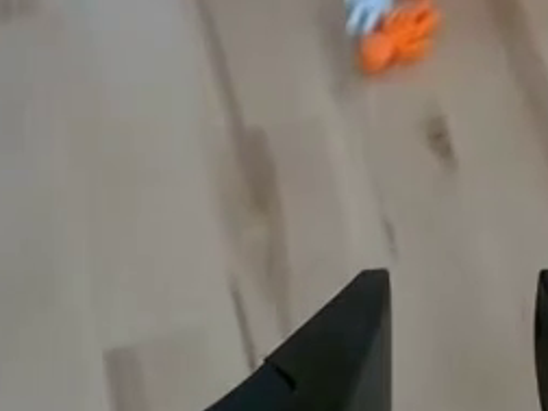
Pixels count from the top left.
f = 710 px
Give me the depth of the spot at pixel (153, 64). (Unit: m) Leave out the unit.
0.271
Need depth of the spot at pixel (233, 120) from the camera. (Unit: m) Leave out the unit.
0.261
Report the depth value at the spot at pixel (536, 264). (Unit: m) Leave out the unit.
0.233
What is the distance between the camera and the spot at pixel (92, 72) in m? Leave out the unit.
0.272
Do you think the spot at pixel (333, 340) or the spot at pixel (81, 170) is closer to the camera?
spot at pixel (333, 340)
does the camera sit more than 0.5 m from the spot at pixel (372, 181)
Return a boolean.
False
